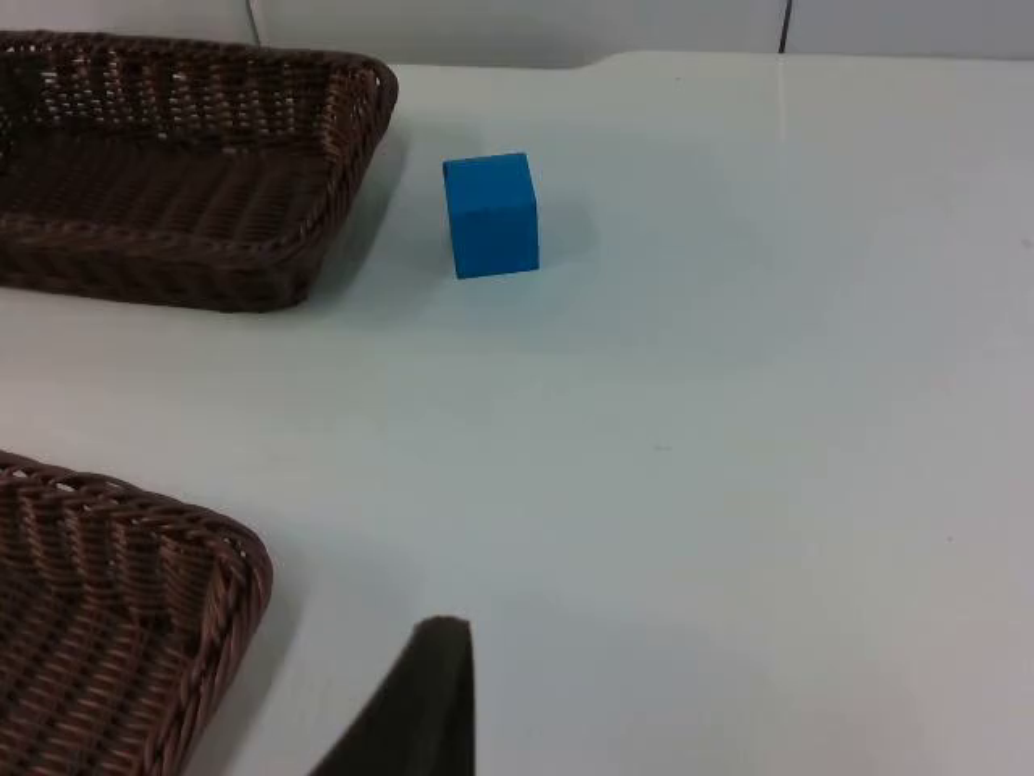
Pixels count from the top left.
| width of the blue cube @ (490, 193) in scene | 49 millimeters. |
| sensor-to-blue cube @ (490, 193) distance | 555 millimeters. |
